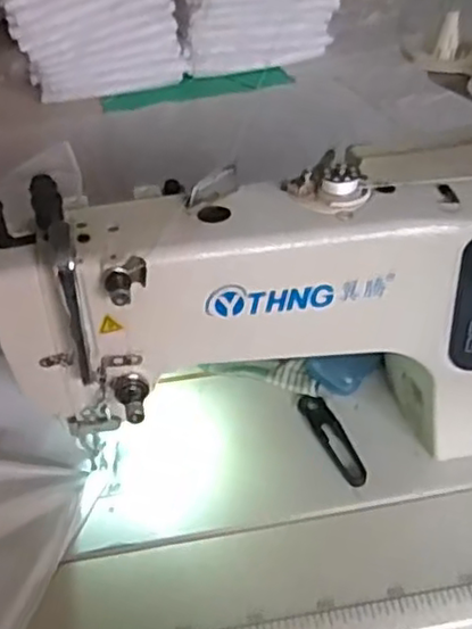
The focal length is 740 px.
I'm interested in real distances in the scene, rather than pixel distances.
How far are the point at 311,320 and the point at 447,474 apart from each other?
0.200 metres

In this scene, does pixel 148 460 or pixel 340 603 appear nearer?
pixel 340 603

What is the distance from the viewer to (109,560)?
1.779 ft

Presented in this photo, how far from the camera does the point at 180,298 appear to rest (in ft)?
1.558

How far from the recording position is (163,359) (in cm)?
50.3

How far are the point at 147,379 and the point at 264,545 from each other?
0.162 meters

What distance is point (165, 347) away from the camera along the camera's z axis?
19.54 inches

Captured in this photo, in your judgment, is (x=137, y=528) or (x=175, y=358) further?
(x=137, y=528)

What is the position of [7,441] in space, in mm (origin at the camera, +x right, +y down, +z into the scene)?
(-202, 113, 640)

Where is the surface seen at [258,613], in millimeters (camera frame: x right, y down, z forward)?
(16, 212, 510)

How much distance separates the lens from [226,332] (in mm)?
497

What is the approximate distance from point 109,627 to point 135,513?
0.106m

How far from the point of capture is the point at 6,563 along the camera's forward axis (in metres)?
0.501

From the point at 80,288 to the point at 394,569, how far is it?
0.301 meters

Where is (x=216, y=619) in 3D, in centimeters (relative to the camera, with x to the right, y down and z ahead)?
(-1.3, 21.5, 50.6)

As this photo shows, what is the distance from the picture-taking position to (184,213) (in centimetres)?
49.0

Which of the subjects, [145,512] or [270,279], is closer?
[270,279]

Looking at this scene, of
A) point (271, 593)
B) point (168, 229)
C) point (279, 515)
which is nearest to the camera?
point (168, 229)

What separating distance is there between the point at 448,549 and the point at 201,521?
0.188m

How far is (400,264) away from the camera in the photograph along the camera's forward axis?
48.9 cm

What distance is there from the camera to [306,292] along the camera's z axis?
48.9 centimetres

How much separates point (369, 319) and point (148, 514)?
0.236m

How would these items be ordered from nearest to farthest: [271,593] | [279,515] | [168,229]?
[168,229], [271,593], [279,515]
